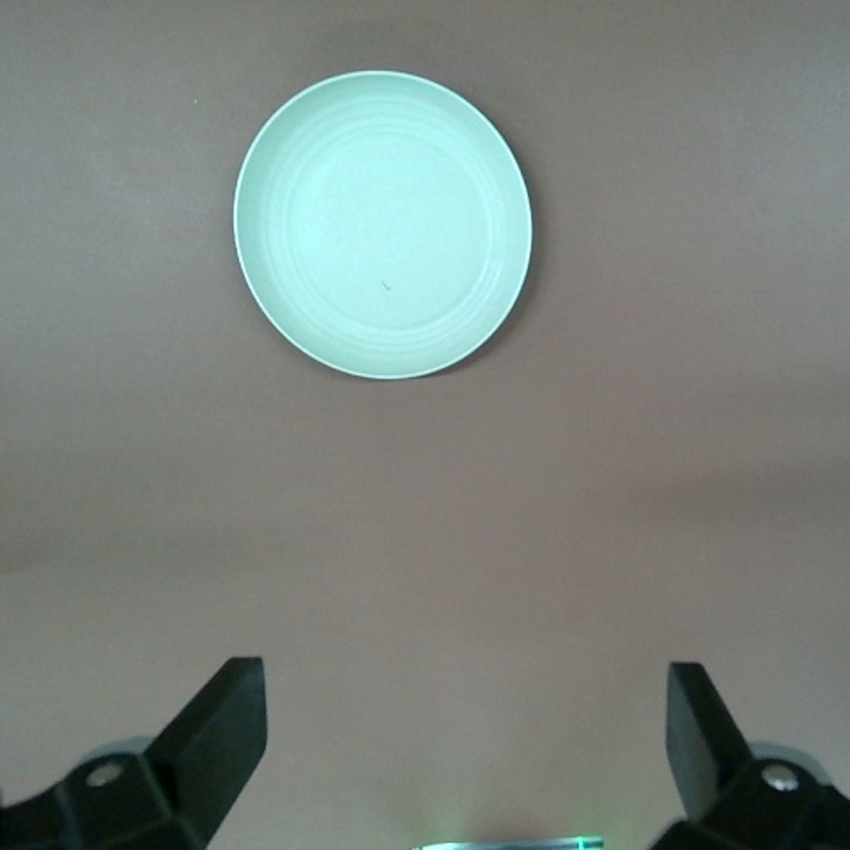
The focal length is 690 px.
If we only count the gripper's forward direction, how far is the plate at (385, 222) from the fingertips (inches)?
15.6 inches
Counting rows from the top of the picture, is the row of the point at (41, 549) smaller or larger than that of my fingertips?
Smaller
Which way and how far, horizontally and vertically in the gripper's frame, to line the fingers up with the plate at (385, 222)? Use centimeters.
Left 9.0 centimeters, then up 17.6 centimeters
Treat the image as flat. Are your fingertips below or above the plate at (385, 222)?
Below
